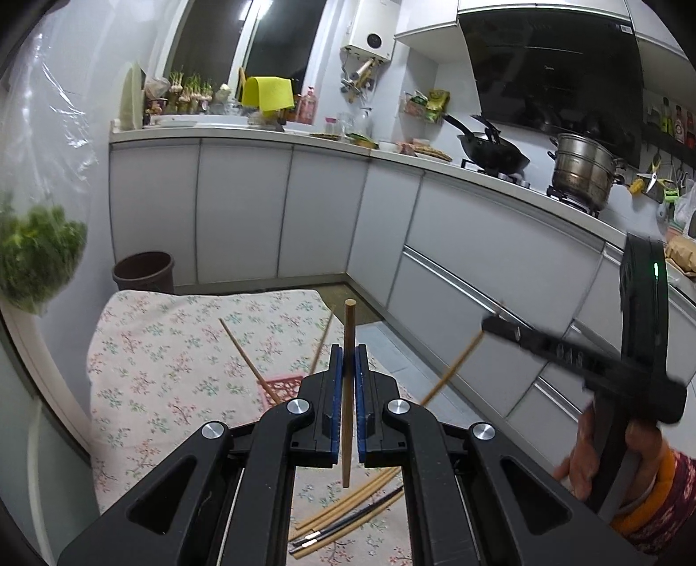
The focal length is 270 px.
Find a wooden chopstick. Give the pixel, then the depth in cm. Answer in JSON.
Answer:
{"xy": [349, 333], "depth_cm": 11.8}

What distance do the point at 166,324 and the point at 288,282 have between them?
0.871 m

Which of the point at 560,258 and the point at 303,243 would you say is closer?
the point at 560,258

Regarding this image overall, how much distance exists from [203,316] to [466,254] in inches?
32.25

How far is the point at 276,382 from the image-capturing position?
0.380m

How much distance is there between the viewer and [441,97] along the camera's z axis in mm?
1361

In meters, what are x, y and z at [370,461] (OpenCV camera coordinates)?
(0.006, 0.051, 0.066)

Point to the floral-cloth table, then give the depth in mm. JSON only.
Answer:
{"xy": [164, 377], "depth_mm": 410}

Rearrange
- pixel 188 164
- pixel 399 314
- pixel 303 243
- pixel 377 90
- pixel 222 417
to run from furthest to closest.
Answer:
1. pixel 377 90
2. pixel 303 243
3. pixel 399 314
4. pixel 188 164
5. pixel 222 417

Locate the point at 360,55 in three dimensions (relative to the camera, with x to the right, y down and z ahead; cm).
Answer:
(7.9, -148.7, 132.3)

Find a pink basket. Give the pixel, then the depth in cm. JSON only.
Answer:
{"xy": [281, 385], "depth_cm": 38.6}

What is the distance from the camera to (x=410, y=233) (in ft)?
3.571

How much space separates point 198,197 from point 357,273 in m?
0.879

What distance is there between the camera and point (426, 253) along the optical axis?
1027 millimetres

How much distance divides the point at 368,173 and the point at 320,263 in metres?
0.528

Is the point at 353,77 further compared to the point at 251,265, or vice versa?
the point at 353,77

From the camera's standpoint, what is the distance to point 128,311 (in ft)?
1.600

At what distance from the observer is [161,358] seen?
445 mm

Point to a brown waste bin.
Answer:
(143, 271)

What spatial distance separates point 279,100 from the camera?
112.2 centimetres

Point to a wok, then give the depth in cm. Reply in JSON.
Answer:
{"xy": [492, 151], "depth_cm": 89.2}

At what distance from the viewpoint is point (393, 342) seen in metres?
1.190
